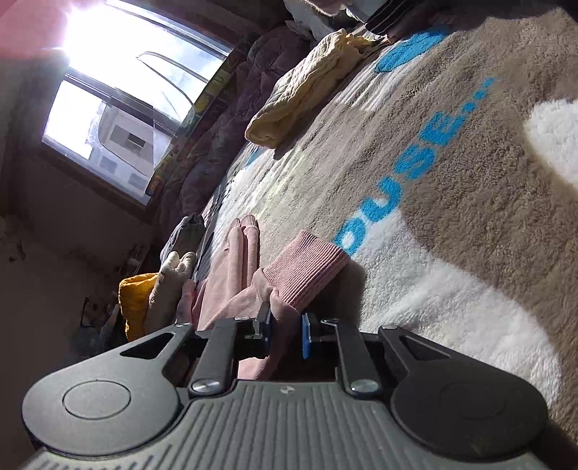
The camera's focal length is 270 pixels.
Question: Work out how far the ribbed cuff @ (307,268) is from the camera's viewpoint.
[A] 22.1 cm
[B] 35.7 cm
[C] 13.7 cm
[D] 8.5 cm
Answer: [C]

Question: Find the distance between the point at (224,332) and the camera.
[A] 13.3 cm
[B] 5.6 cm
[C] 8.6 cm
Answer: [C]

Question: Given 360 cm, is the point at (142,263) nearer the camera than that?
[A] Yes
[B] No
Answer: [A]

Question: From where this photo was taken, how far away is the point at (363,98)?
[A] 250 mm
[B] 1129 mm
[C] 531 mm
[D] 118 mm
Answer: [A]

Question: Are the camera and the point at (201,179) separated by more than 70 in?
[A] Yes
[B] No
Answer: [B]

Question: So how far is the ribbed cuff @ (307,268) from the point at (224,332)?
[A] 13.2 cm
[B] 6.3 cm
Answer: [B]

